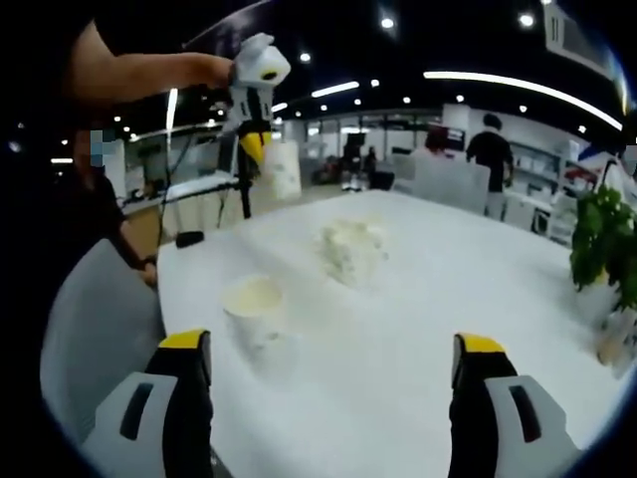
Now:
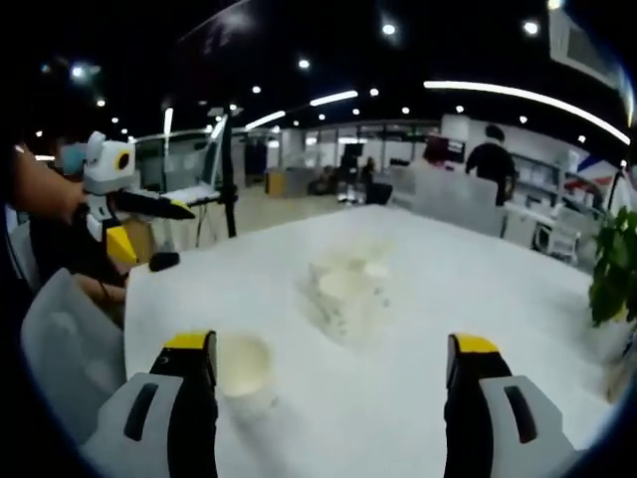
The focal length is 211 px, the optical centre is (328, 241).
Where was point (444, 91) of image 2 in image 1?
[444, 81]
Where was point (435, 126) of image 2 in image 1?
[436, 116]
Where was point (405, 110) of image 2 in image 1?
[406, 99]
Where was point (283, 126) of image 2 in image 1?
[285, 118]
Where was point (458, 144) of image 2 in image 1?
[458, 133]
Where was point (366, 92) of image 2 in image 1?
[367, 82]
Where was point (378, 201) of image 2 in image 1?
[381, 187]
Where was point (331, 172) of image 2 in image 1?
[335, 162]
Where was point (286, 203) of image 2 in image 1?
hidden
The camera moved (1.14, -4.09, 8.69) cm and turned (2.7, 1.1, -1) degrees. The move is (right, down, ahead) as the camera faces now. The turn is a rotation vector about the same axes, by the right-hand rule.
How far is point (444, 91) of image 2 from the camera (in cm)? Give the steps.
Same point in image 1: (444, 81)
Lens distortion: too large to triangulate
Depth by eye ~ 296.0 cm
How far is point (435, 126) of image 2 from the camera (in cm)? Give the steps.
Same point in image 1: (436, 116)
Lens distortion: too large to triangulate
Depth by eye ~ 433.5 cm
